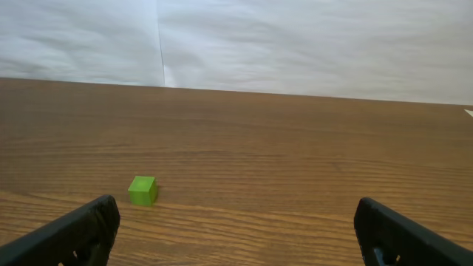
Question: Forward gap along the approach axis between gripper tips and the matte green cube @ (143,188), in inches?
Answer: Close to 6 in.

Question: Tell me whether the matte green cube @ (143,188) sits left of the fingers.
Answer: Yes

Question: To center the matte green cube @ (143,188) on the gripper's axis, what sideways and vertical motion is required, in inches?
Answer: You'd move 5 in to the left and 5 in down.

